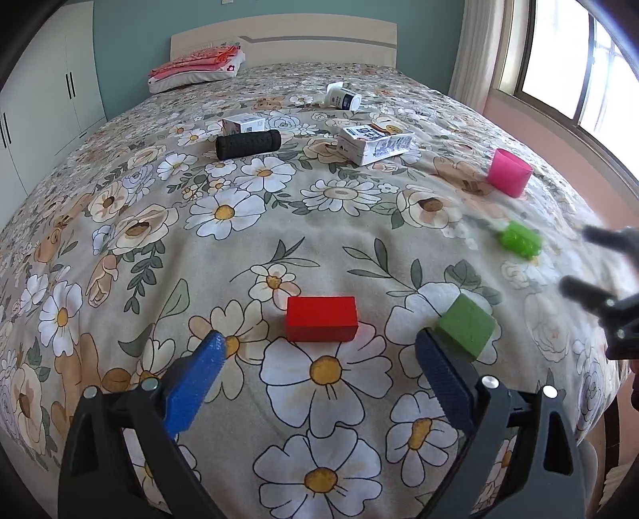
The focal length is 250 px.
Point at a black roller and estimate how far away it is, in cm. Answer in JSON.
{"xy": [247, 143], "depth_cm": 27.9}
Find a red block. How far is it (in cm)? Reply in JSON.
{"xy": [321, 318], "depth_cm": 13.2}
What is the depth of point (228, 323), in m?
0.141
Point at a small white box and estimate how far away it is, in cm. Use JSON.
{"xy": [243, 124], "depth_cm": 28.1}
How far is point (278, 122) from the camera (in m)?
0.399
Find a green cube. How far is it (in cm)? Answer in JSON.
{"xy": [465, 327], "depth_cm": 11.3}
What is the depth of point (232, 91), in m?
0.737
